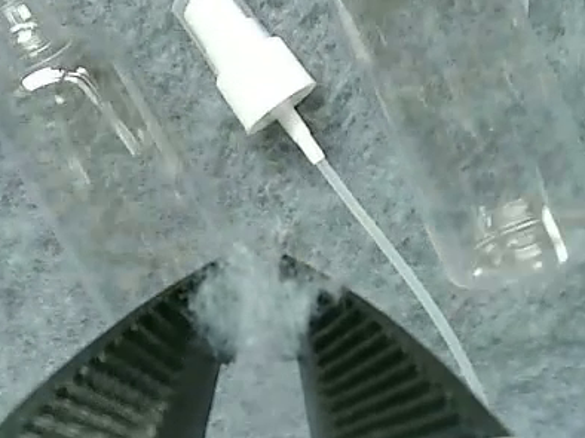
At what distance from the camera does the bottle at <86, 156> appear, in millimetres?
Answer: About 206 millimetres.
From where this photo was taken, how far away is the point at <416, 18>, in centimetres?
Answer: About 19.1 centimetres.
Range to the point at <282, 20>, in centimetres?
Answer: About 19.4 centimetres.
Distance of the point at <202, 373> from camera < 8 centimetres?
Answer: No.
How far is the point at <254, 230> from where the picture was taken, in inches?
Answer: About 8.1 inches.
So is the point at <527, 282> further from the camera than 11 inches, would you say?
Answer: No.
